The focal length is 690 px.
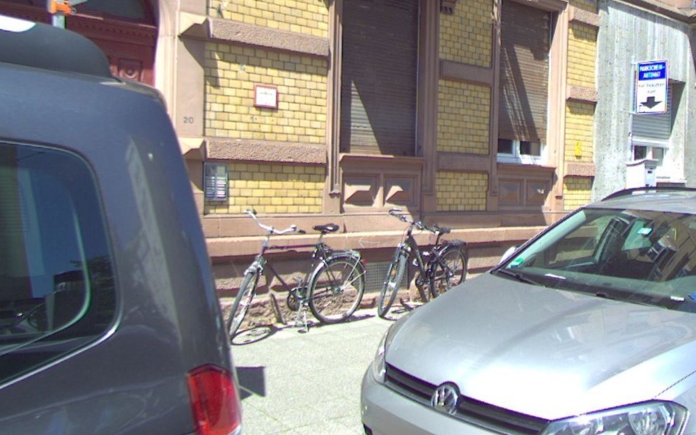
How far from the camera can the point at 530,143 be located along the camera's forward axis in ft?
30.7

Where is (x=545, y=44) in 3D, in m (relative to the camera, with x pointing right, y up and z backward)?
(2.74, 2.28, -9.19)

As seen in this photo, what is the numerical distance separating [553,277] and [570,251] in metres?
0.20

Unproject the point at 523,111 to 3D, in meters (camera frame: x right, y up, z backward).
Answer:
(2.46, 1.40, -9.27)

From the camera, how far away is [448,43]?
8.14 m

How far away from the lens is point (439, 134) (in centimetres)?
818

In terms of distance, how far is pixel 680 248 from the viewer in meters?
4.79

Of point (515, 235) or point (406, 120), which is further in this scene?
point (406, 120)

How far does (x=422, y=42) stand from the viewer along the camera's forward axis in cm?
790

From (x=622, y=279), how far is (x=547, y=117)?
5343mm

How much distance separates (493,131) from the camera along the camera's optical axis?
8.95 meters

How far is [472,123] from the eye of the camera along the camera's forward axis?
847cm

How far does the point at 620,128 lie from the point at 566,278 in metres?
7.20

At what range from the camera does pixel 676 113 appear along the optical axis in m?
11.3

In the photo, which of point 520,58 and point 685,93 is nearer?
point 520,58

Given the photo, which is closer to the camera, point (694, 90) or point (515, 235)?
point (515, 235)

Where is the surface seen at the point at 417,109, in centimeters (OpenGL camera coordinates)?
(85, 121, -792)

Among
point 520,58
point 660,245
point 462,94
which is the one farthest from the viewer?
point 520,58

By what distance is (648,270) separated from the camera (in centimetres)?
420

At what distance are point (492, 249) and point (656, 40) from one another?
856cm

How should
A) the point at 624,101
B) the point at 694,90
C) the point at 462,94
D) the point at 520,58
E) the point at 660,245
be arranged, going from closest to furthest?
the point at 660,245
the point at 462,94
the point at 520,58
the point at 624,101
the point at 694,90

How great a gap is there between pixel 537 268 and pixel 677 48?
8.78 metres

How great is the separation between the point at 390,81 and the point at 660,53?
565 centimetres
